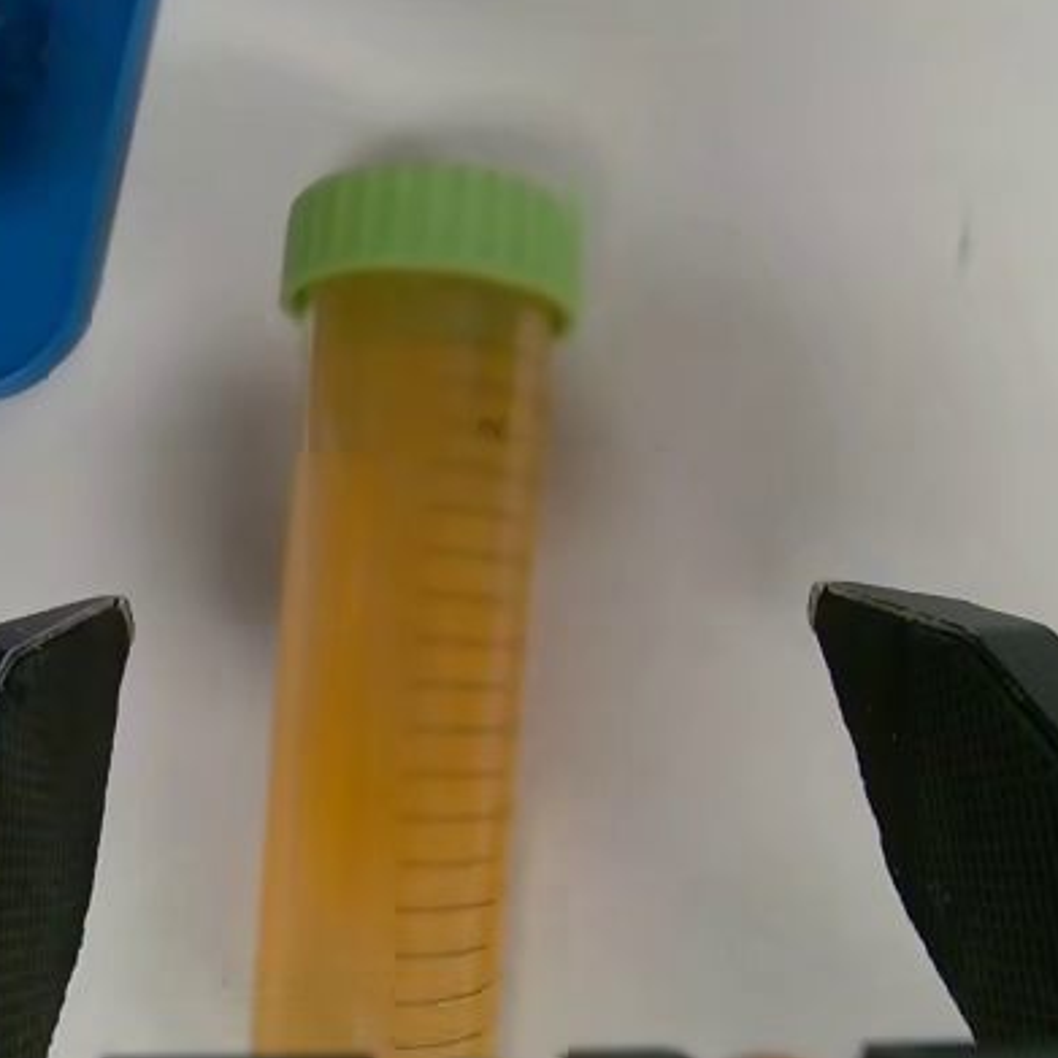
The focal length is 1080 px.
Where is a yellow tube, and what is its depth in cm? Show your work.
Location: (412, 745)
Edge pixels: (282, 608), (524, 634)
Span in the image = sqrt((524 - 282)^2 + (634 - 608)^2) = 243 px
Actual span: about 2.7 cm
Distance from the camera = focal length * actual span / span in the image = 1080 * 2.7 / 243 = 12.0 cm
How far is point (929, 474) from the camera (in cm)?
13.3
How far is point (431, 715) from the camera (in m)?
0.116
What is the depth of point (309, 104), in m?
0.144
